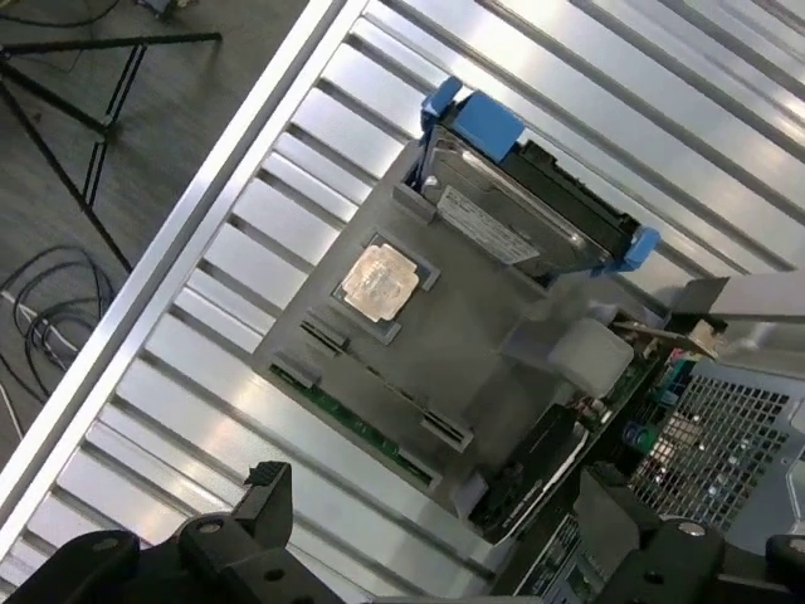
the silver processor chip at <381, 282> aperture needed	4.4 cm.
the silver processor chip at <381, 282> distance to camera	34.4 cm.
